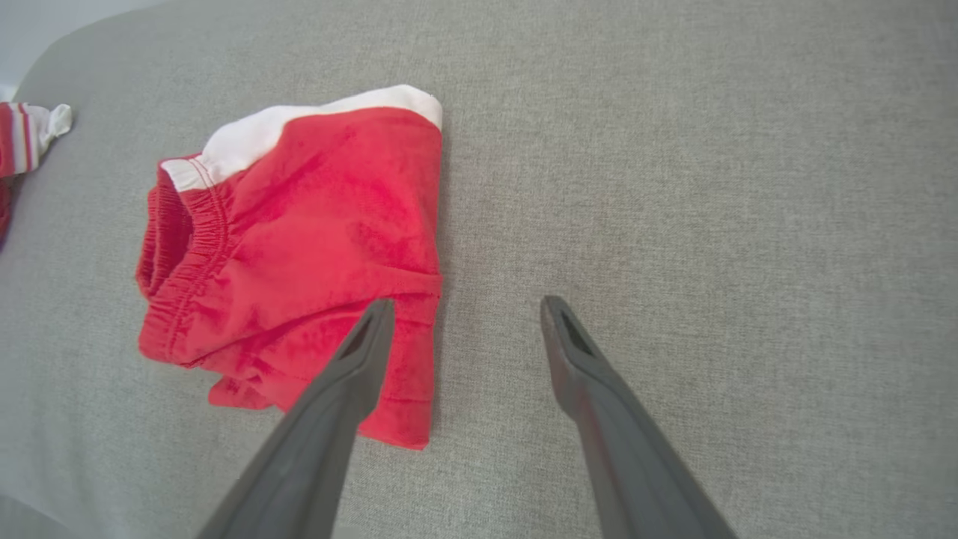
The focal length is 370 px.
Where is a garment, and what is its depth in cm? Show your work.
Position in the image: (290, 229)
Endpoints: (279, 407), (302, 107)
Size in pixels = √((302 - 279)² + (407 - 107)²) = 301 px
Actual size ≈ 14.6 cm
Depth = focal length · actual size / size in pixels = 370 · 14.6 / 301 = 17.9 cm
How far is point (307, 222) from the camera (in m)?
0.165
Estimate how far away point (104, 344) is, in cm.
24.8
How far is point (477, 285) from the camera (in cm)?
18.7
